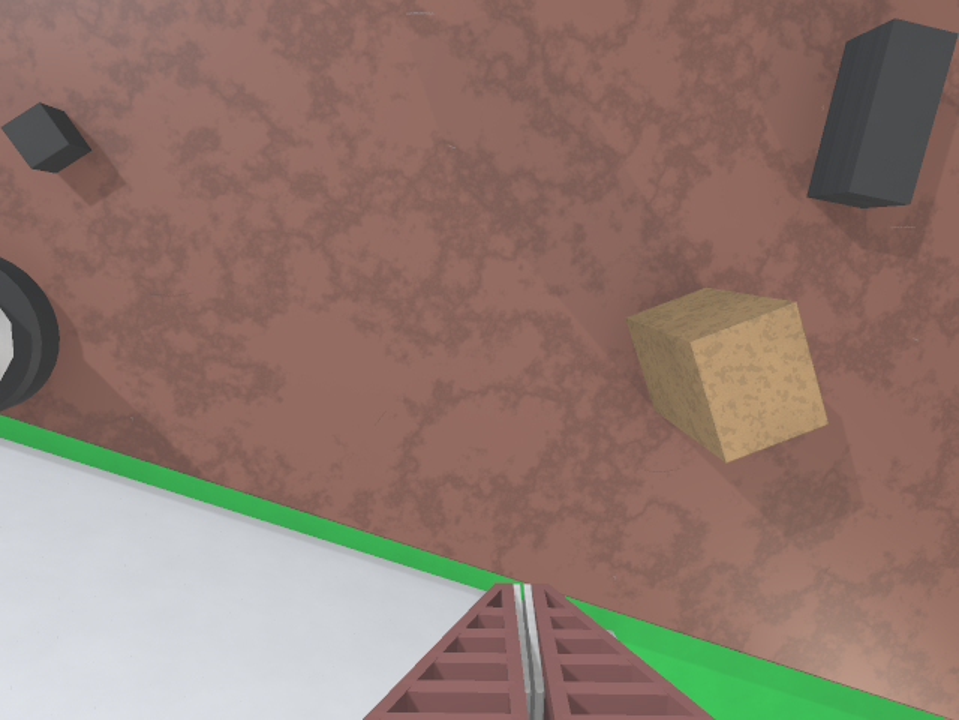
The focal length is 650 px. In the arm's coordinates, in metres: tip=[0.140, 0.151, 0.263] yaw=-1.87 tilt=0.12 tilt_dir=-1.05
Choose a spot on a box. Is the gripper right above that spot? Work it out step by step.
Box: at (730, 369)
Going straight down, the gripper lands at: (460, 378)
Gap right in the image ≈ 0.115 m
Gap up in the image ≈ 0.023 m
Image right, in the arm's axes = (cos(yaw), sin(yaw)) = (cos(-1.87), sin(-1.87)) = (-0.295, -0.956)
Image up, in the arm's axes = (-sin(yaw), cos(yaw)) = (0.956, -0.295)
Move = gap right · image right + gap up · image up = 0.115 · (-0.295, -0.956) + 0.023 · (0.956, -0.295) = (-0.012, -0.117) m
Target = tip + move = (0.140, 0.151) + (-0.012, -0.117) = (0.128, 0.034) m
Distance to move = √((-0.012)² + (-0.117)²) = 0.118 m
Lined up (within 0.02 m)? 0.118 ≥ 0.02, so no
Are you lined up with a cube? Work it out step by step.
Cube: at (47, 138)
Going straight down, the gripper lands at: (460, 378)
Gap right in the image ≈ -0.207 m
Gap up in the image ≈ 0.124 m
Image right, in the arm's axes = (cos(yaw), sin(yaw)) = (cos(-1.87), sin(-1.87)) = (-0.295, -0.956)
Image up, in the arm's axes = (-sin(yaw), cos(yaw)) = (0.956, -0.295)
Move = gap right · image right + gap up · image up = -0.207 · (-0.295, -0.956) + 0.124 · (0.956, -0.295) = (0.180, 0.161) m
Target = tip + move = (0.140, 0.151) + (0.180, 0.161) = (0.320, 0.312) m
Distance to move = √(0.180² + 0.161²) = 0.241 m
Lined up (within 0.02 m)? 0.241 ≥ 0.02, so no
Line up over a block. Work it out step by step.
Block: at (881, 114)
Going straight down, the gripper lands at: (460, 378)
Gap right in the image ≈ 0.213 m
Gap up in the image ≈ 0.146 m
Image right, in the arm's axes = (cos(yaw), sin(yaw)) = (cos(-1.87), sin(-1.87)) = (-0.295, -0.956)
Image up, in the arm's axes = (-sin(yaw), cos(yaw)) = (0.956, -0.295)
Move = gap right · image right + gap up · image up = 0.213 · (-0.295, -0.956) + 0.146 · (0.956, -0.295) = (0.077, -0.247) m
Target = tip + move = (0.140, 0.151) + (0.077, -0.247) = (0.217, -0.096) m
Distance to move = √(0.077² + (-0.247)²) = 0.259 m
Already lined up (within 0.02 m)? 0.259 ≥ 0.02, so no
